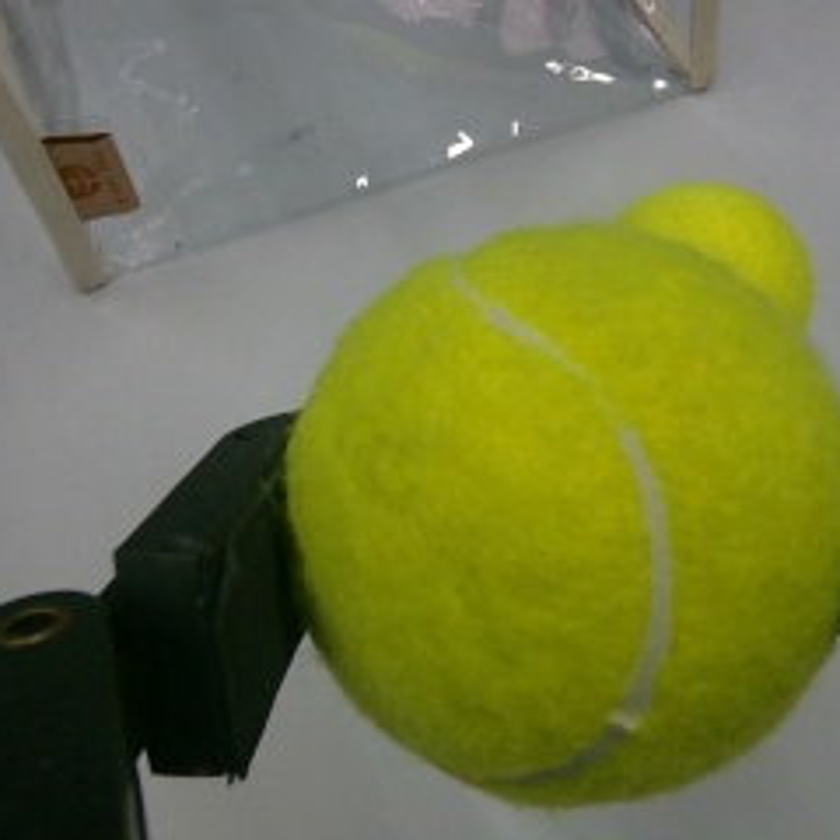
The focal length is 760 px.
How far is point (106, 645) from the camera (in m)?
0.06
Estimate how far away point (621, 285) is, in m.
0.08
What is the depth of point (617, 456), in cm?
6.8
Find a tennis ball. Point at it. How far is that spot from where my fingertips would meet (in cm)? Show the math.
Where the fingertips would meet: pixel (555, 463), depth ~ 11.2 cm
Tennis ball: pixel (575, 467), depth ~ 6.7 cm
Forward = object depth - fingertip depth = 6.7 - 11.2 = -4.5 cm
Right of the fingertips ~ -0.2 cm
Down from the fingertips ~ -0.2 cm
Distance = sqrt(forward**2 + right**2 + down**2) = sqrt((-4.5)**2 + (-0.2)**2 + (-0.2)**2) = 4.5 cm
